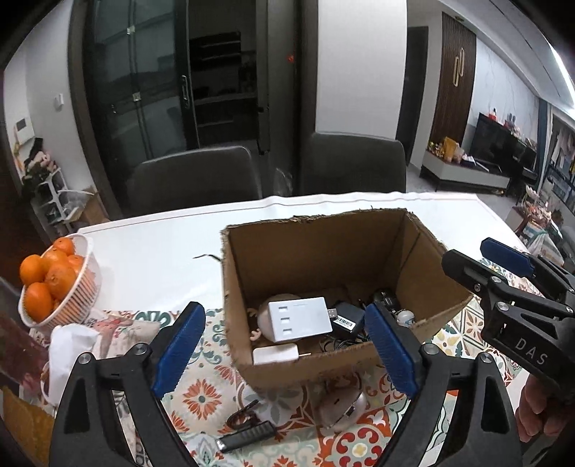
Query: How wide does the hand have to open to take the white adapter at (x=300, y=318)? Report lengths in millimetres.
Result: 48 millimetres, roughly.
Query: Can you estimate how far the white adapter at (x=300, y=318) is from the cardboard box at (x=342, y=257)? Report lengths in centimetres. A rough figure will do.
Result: It comes to 10 centimetres.
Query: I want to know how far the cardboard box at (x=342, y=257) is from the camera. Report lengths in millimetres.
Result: Estimated at 293 millimetres.
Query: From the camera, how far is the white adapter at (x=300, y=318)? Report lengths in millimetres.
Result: That's 253 millimetres.
